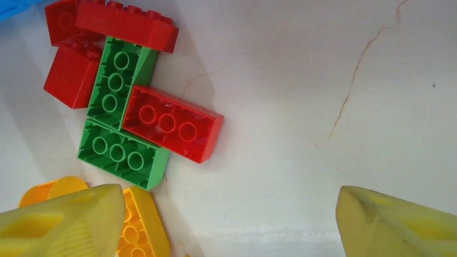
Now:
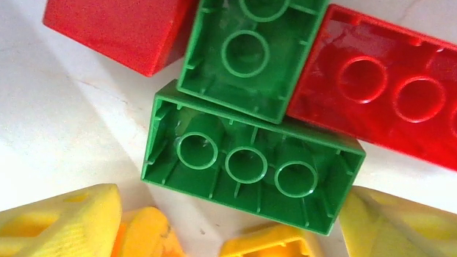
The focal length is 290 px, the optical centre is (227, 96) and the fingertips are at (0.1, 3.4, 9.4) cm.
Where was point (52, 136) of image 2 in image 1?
[51, 144]
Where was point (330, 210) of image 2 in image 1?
[147, 176]
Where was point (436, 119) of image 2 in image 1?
[174, 132]
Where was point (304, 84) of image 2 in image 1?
[127, 115]
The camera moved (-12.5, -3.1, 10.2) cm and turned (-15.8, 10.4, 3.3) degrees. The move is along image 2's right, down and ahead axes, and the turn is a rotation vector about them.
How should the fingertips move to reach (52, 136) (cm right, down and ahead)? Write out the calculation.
Same point in image 1: (51, 144)
Lens distortion: small
With the camera's turn undone = (51, 144) rotated by (15.8, -10.4, -3.3) degrees = (-27, 77)
Shift in x = -27 − 52 = -79 px
Pixels from centre = -27 − 227 = -254 px
Depth = (focal length × move right − pixels from centre × move ahead) ÷ shift = (290 × (-12.5) − (-254) × 10.2) ÷ (-79) = (-3625 − (-2590.8)) ÷ (-79) = -1034.2 ÷ (-79) = 13.1 cm
Right of the camera = (x − centre x) × depth ÷ focal length = (52 − 227) × 13.1 ÷ 290 = -7.9 cm
Down from the camera = (y − centre y) × depth ÷ focal length = (136 − 96) × 13.1 ÷ 290 = 1.8 cm
From the fingertips = (right, down, depth) − fingertips = (-7.9, 1.8, 13.1) − (0.1, 3.4, 9.4) = (-8.0, -1.6, 3.7) cm
Would the fingertips close on that exact spot? no
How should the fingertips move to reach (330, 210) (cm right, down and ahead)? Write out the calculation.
Same point in image 1: (147, 176)
Lens distortion: small
With the camera's turn undone = (147, 176) rotated by (15.8, -10.4, -3.3) degrees = (94, 103)
Shift in x = 94 − 330 = -236 px
Pixels from centre = 94 − 227 = -133 px
Depth = (focal length × move right − pixels from centre × move ahead) ÷ shift = (290 × (-12.5) − (-133) × 10.2) ÷ (-236) = (-3625 − (-1356.6)) ÷ (-236) = -2268.4 ÷ (-236) = 9.6 cm
Right of the camera = (x − centre x) × depth ÷ focal length = (330 − 227) × 9.6 ÷ 290 = 3.4 cm
Down from the camera = (y − centre y) × depth ÷ focal length = (210 − 96) × 9.6 ÷ 290 = 3.8 cm
From the fingertips = (right, down, depth) − fingertips = (3.4, 3.8, 9.6) − (0.1, 3.4, 9.4) = (3.3, 0.4, 0.2) cm
Would the fingertips close on that exact spot? maybe
